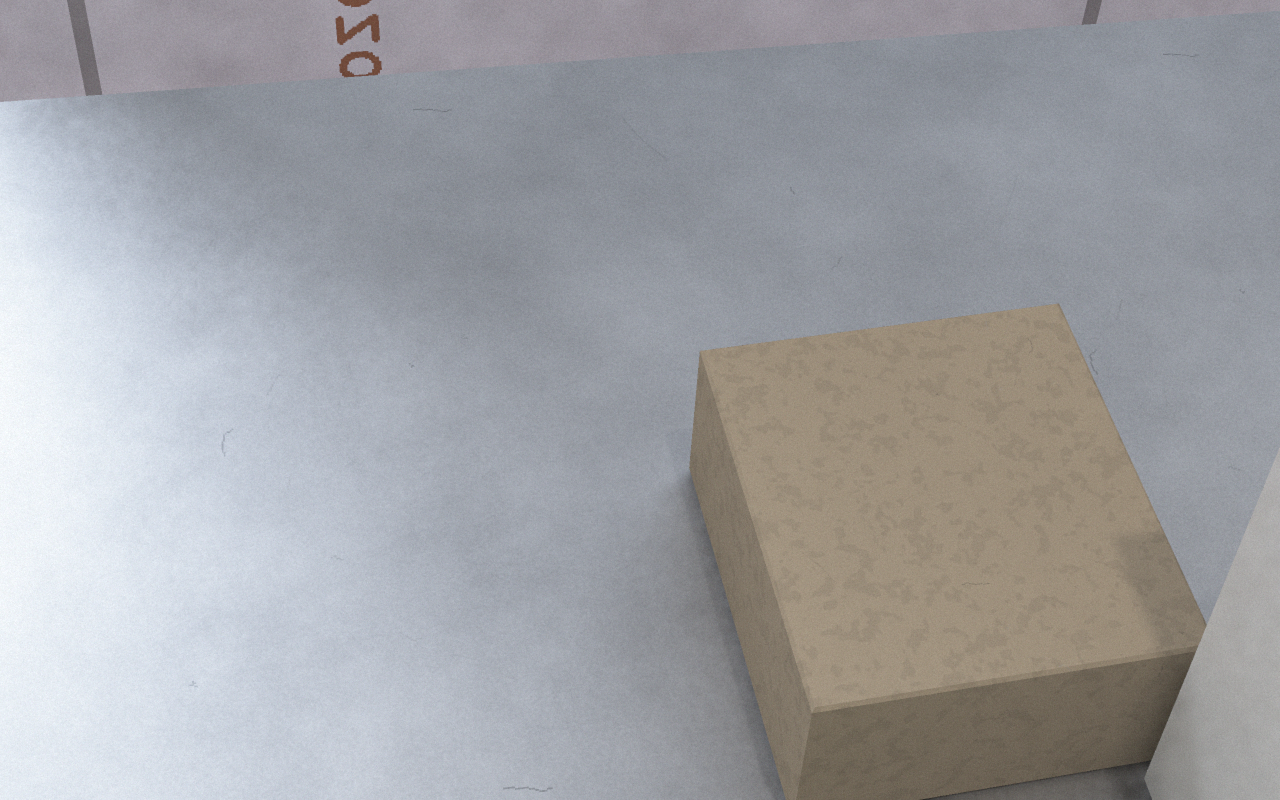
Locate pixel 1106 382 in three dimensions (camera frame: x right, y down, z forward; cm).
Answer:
(11.6, -0.4, 54.4)

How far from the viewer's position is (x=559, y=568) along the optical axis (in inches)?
19.69

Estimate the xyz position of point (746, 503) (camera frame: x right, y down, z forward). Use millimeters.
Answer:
(22, 22, 461)

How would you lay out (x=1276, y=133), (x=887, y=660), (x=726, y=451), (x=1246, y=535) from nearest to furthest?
(x=1246, y=535) → (x=887, y=660) → (x=726, y=451) → (x=1276, y=133)

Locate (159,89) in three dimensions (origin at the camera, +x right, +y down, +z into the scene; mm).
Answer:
(-162, -105, 739)

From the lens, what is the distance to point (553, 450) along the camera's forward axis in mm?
523

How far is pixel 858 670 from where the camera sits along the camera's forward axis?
433 mm

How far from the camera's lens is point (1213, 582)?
505 mm

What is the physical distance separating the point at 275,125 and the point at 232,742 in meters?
0.195

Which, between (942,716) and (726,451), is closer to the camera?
(942,716)

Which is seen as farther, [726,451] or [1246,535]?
[726,451]

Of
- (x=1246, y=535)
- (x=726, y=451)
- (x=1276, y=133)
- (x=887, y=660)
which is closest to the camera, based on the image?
(x=1246, y=535)

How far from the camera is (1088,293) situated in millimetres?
564

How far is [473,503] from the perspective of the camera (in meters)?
0.511

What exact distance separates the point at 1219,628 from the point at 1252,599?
1.8cm

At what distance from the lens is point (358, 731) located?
470 mm

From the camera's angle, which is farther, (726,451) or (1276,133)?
(1276,133)

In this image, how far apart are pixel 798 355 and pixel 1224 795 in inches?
5.20

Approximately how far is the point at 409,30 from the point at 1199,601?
35.6 centimetres

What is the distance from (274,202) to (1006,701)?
0.244 m

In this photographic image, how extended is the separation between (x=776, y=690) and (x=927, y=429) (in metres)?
0.067

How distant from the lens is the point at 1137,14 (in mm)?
782

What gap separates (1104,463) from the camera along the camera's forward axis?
0.471 metres
